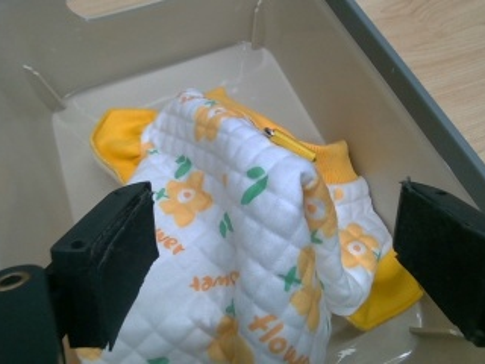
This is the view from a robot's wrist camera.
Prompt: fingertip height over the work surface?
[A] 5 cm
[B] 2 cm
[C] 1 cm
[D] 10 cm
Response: D

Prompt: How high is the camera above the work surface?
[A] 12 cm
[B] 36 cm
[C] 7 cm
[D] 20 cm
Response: D

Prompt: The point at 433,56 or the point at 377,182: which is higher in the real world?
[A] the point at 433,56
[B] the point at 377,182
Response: B

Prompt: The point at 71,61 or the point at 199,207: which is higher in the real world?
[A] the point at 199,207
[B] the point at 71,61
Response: A

